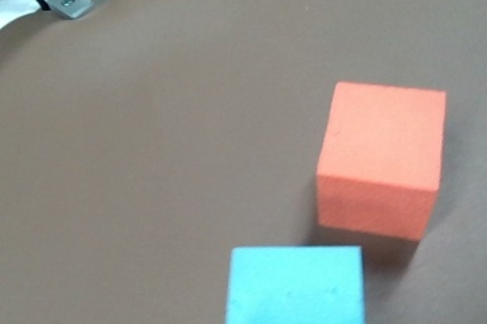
the orange block at [381, 157] z-depth - 10 inches
the orange block at [381, 157] maximum length - 3 inches
the orange block at [381, 157] aperture needed - 2 inches
distance between the light blue block at [294, 321] and the orange block at [381, 157] - 4 inches
